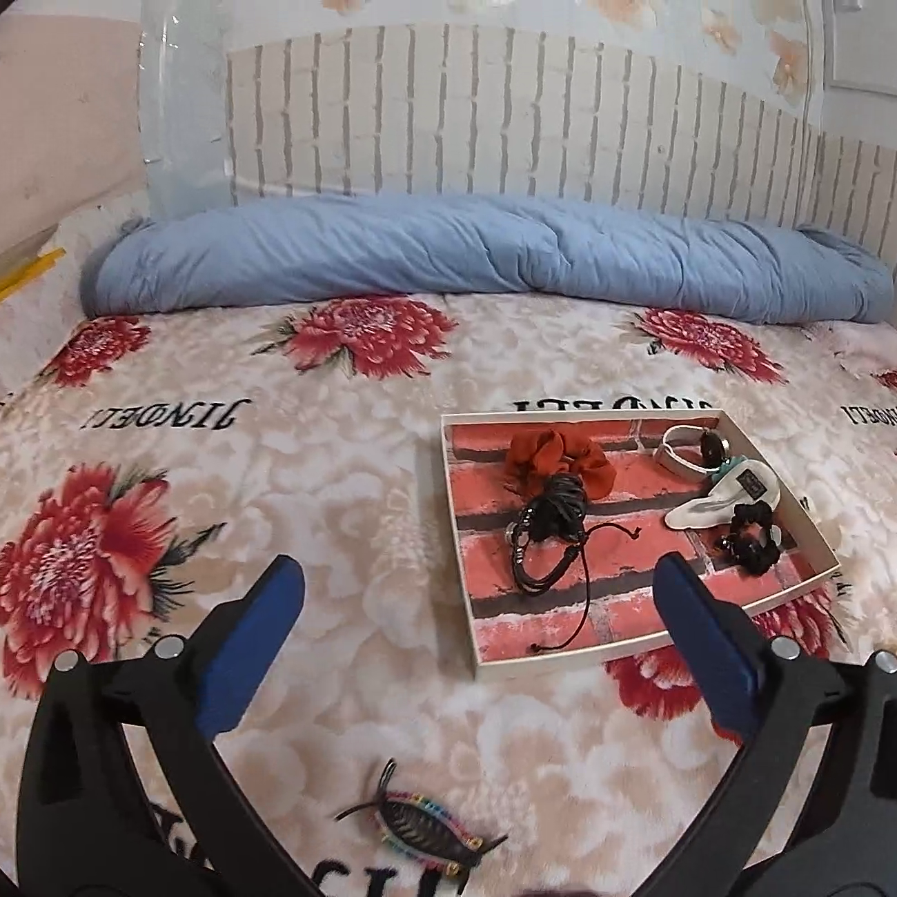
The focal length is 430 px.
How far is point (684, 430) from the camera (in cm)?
41.0
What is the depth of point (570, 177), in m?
0.977
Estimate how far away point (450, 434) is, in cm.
40.4
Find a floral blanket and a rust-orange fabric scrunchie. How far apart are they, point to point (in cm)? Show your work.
Floral blanket: at (171, 452), depth ~ 36.9 cm
Rust-orange fabric scrunchie: at (558, 450), depth ~ 35.0 cm
Difference in the image plane ~ 39.2 cm
Depth difference = 36.9 - 35.0 = 1.9 cm
Total distance = sqrt(difference in the image plane**2 + depth difference**2) = sqrt(39.2**2 + 1.9**2) = 39.2 cm
